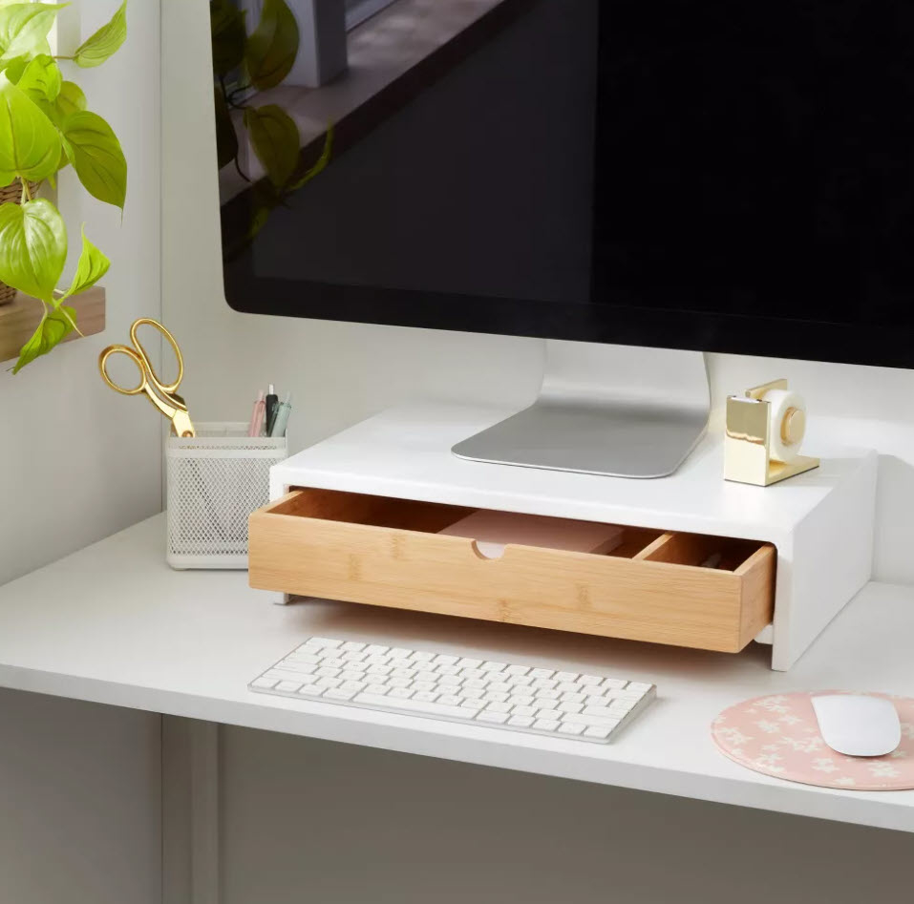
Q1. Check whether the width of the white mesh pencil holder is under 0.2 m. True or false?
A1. True

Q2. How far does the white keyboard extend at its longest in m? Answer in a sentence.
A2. A ruler laid along the white keyboard would read about 0.25 m.

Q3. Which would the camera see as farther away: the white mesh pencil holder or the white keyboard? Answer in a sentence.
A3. Comparing the white keyboard and the white mesh pencil holder, the more distant object is the white mesh pencil holder.

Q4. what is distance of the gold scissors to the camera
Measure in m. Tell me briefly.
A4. The depth of the gold scissors is 1.69 m.

